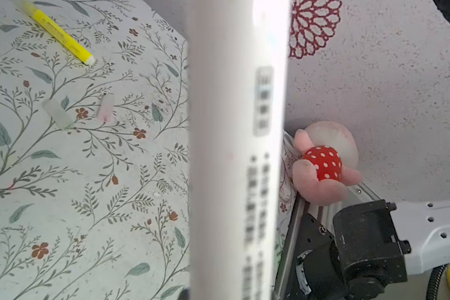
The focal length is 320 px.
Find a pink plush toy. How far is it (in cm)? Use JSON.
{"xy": [326, 171], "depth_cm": 53.3}
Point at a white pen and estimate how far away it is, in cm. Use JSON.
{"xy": [238, 22], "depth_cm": 4.4}
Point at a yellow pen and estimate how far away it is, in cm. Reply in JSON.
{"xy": [25, 4], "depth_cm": 43.9}
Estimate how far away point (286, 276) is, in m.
0.435
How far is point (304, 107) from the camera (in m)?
0.674
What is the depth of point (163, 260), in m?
0.349
